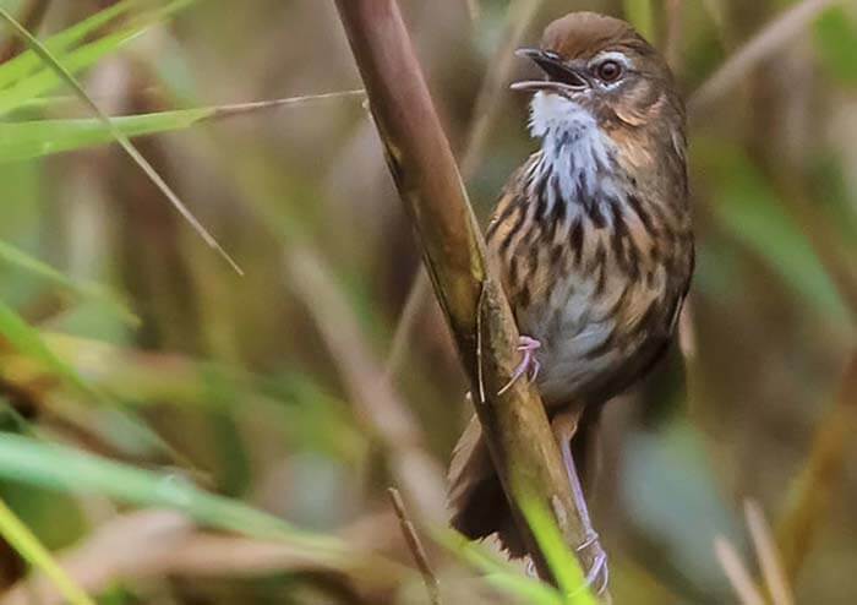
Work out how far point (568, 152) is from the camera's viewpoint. around 21.7 in
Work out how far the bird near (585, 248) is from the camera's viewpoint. around 21.9 in
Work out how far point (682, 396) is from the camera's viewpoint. around 26.4 in
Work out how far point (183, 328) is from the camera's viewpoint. around 25.4 in
